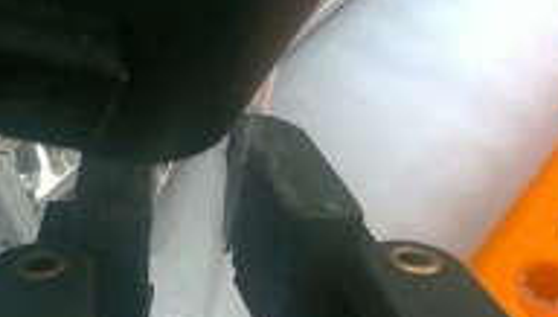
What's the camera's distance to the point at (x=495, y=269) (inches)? 6.1 inches
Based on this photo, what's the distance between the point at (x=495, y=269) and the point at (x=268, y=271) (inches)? 3.3 inches
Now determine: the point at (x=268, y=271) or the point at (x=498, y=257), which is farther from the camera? the point at (x=498, y=257)
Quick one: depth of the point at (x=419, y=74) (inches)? 10.0 inches
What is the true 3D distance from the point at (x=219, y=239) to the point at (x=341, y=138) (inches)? 5.5 inches
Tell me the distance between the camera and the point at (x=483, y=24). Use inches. 10.8 inches
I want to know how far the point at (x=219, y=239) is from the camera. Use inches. 3.8 inches
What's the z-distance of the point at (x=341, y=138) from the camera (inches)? 9.2 inches
